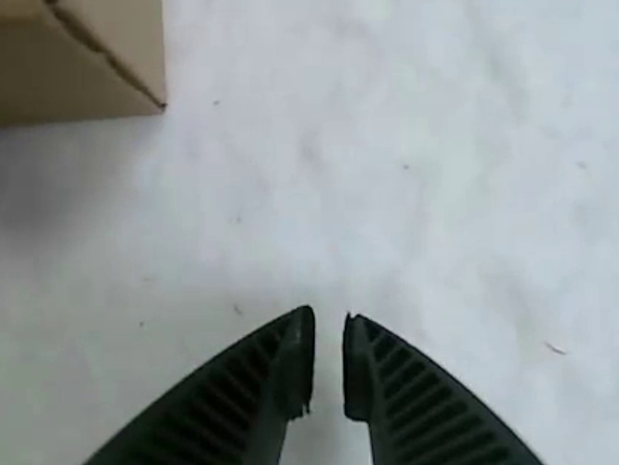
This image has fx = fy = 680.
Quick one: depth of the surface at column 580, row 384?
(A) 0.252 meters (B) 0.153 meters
B

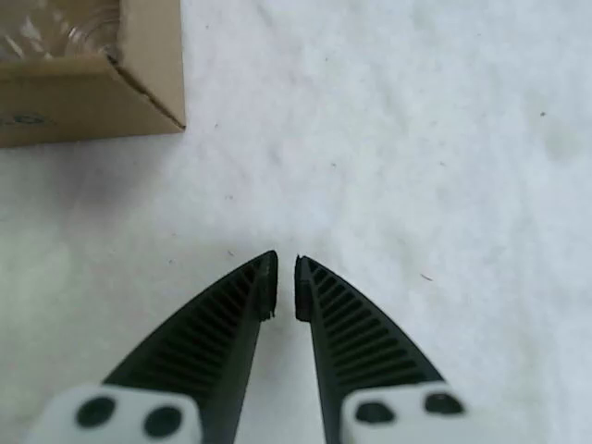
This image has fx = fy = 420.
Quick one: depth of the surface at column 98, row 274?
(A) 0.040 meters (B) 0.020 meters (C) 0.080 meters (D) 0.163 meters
D

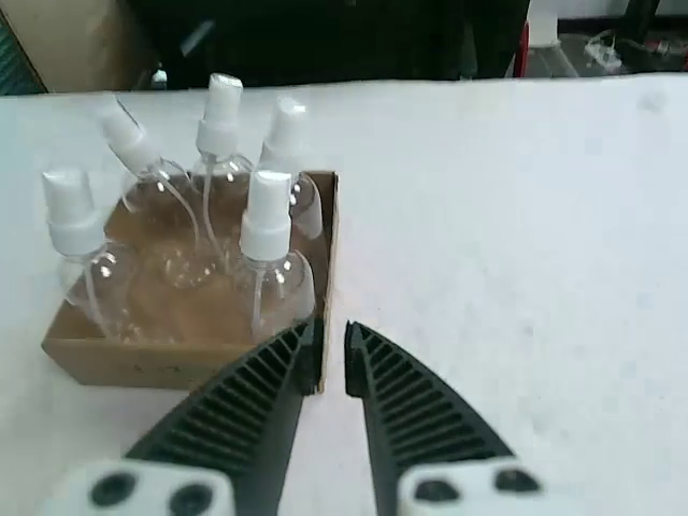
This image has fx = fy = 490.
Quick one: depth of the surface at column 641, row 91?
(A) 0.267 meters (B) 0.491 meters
B

